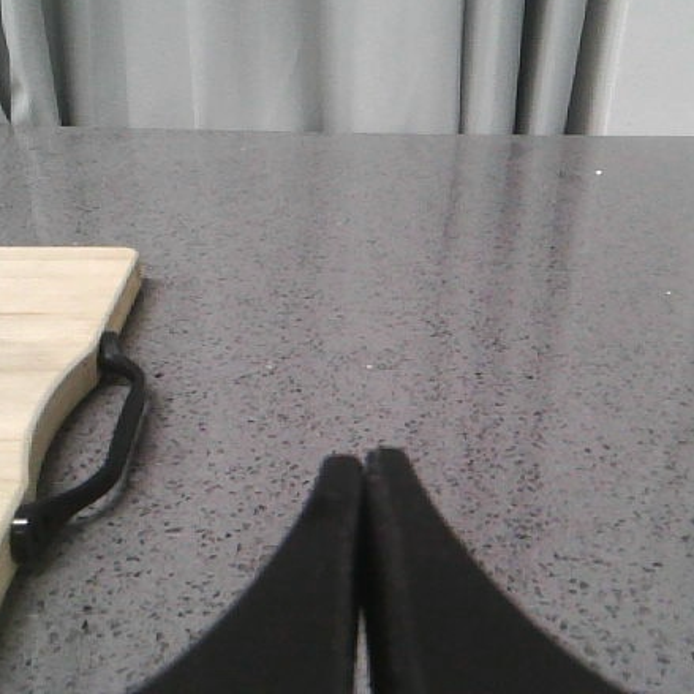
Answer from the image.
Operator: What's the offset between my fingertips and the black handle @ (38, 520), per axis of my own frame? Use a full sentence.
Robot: Seen from the gripper's frame, the fingertips reach the black handle @ (38, 520) by moving 8.8cm left, 5.6cm down and 7.5cm forward.
